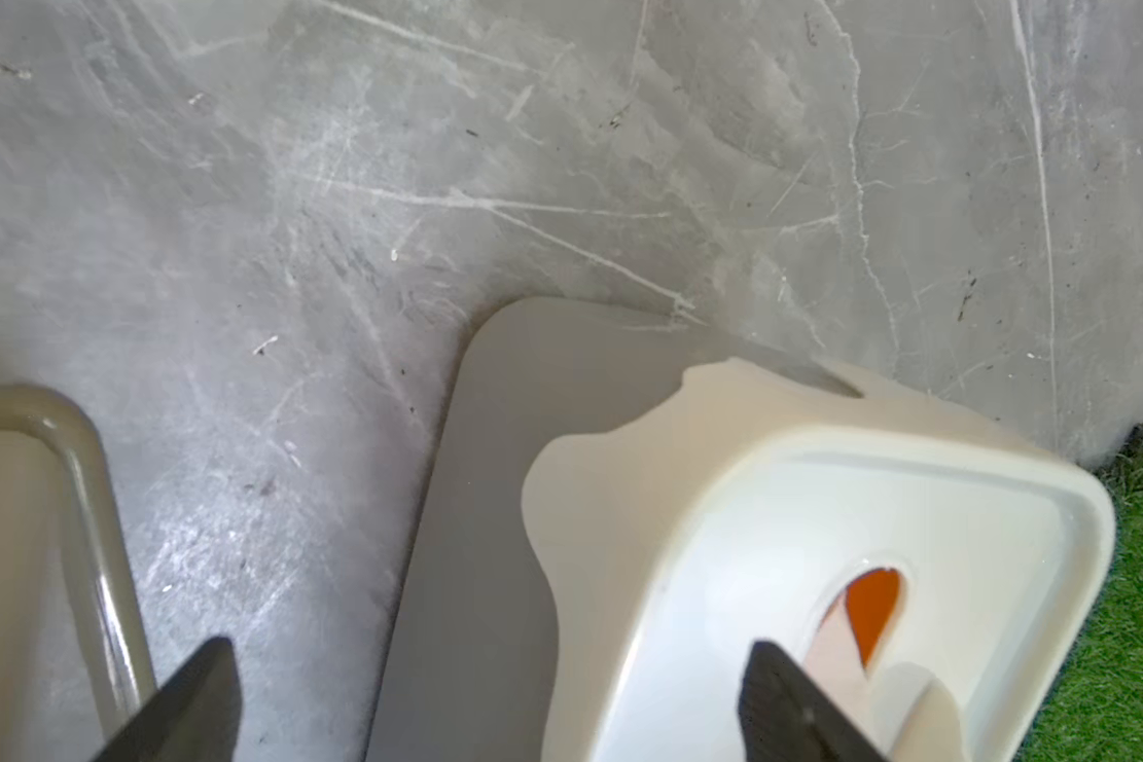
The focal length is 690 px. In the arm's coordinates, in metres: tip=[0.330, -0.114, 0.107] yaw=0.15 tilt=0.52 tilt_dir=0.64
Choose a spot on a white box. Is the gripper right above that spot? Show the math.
White box: at (715, 502)
Where the gripper would land: (305, 409)
Offset right in the picture ≈ 0.051 m
Offset up in the picture ≈ 0.008 m (as if seen from straight overhead; perspective puts the point's pixel below the landing spot)
Picture right, in the arm's axes = (cos(yaw), sin(yaw)) = (cos(0.15), sin(0.15)) = (0.989, 0.149)
Picture up, in the arm's axes = (-sin(yaw), cos(yaw)) = (-0.149, 0.989)
Move = offset right * picture right + offset up * picture up = 0.051 * (0.989, 0.149) + 0.008 * (-0.149, 0.989) = (0.049, 0.016) m
Goal = tip + move = (0.330, -0.114) + (0.049, 0.016) = (0.379, -0.098) m
Distance to move = sqrt(0.049^2 + 0.016^2) = 0.052 m
Lined up (within 0.02 m)? 0.052 >= 0.02, so no
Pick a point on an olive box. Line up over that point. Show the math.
Olive box: at (71, 440)
Where the gripper would land: (305, 409)
Offset right in the picture ≈ -0.054 m
Offset up in the picture ≈ 0.003 m
Picture right, in the arm's axes = (cos(yaw), sin(yaw)) = (cos(0.15), sin(0.15)) = (0.989, 0.149)
Picture up, in the arm's axes = (-sin(yaw), cos(yaw)) = (-0.149, 0.989)
Move = offset right * picture right + offset up * picture up = -0.054 * (0.989, 0.149) + 0.003 * (-0.149, 0.989) = (-0.054, -0.005) m
Goal = tip + move = (0.330, -0.114) + (-0.054, -0.005) = (0.276, -0.119) m
Distance to move = sqrt((-0.054)^2 + (-0.005)^2) = 0.054 m
Lined up to begin with (within 0.02 m)? 0.054 >= 0.02, so no
